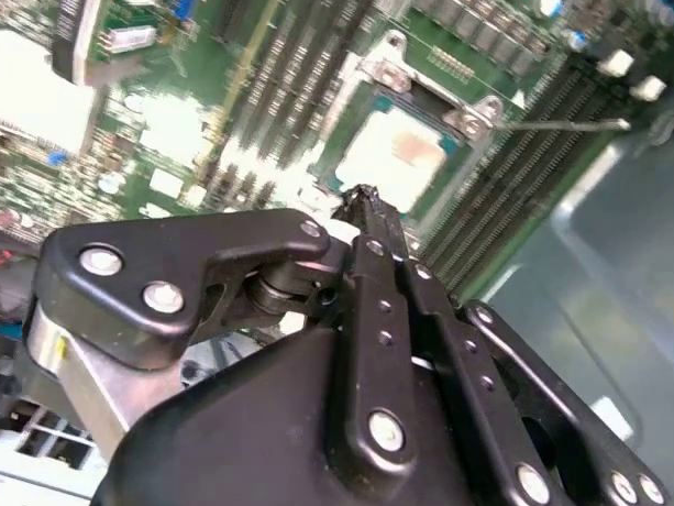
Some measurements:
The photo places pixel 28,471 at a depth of 22.5 centimetres.
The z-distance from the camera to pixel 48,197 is 23.4 centimetres.
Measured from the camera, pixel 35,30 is 19.3 centimetres away.
